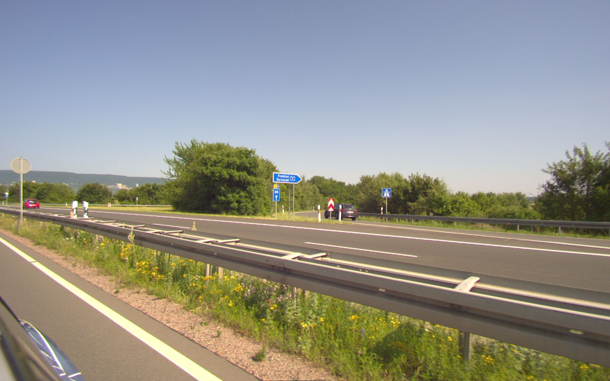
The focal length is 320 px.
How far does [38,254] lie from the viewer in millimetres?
8277

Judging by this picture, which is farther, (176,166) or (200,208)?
(176,166)

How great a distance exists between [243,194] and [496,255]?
24.4 m

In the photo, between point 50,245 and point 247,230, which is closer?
point 50,245

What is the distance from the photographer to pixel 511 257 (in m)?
8.49

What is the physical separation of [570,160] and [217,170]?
26829mm

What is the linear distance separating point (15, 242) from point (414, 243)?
13337mm

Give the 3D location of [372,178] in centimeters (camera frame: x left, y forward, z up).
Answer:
(-1084, 4770, 159)

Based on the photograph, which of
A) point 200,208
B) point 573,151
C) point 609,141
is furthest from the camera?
point 200,208

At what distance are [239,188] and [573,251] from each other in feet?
90.1

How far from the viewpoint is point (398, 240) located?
11748 mm

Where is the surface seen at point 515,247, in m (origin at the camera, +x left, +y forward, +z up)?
(-6.84, 10.08, -1.78)

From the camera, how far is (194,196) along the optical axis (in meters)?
36.9

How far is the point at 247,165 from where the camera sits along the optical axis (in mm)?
29744

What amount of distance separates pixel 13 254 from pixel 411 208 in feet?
109

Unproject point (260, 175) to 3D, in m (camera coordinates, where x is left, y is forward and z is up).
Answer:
(4.16, 33.13, 1.38)

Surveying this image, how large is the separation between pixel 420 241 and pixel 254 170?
21.3 m

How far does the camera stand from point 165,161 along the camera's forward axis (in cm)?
4796

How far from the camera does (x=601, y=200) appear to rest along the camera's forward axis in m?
18.2

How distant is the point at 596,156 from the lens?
19302mm

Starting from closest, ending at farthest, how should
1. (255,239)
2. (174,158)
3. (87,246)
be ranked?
1. (87,246)
2. (255,239)
3. (174,158)

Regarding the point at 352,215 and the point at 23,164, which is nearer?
the point at 23,164

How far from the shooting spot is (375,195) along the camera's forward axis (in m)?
38.7
